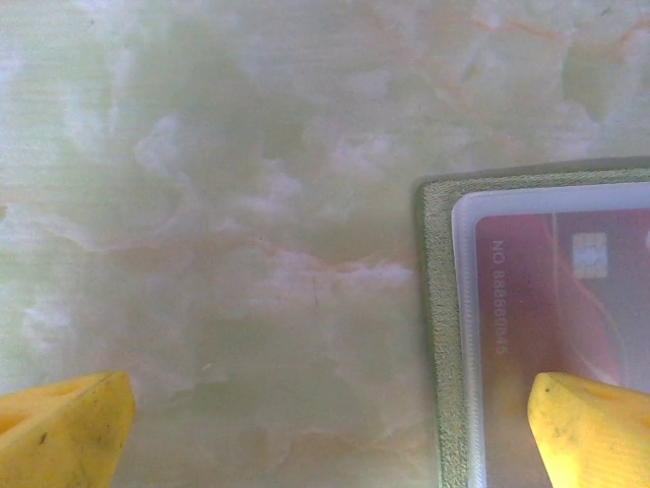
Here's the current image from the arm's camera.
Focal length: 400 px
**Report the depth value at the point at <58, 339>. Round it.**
10 centimetres

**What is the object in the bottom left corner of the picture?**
A yellow gripper finger

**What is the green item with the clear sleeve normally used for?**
Holding and protecting cards

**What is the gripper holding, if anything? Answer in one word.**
Nothing

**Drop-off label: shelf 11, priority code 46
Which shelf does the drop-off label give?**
The label gives shelf 11.

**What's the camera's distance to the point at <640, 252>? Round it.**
10 centimetres

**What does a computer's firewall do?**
It monitors network traffic and blocks connections that are not allowed.

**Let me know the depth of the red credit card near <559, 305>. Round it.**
10 centimetres

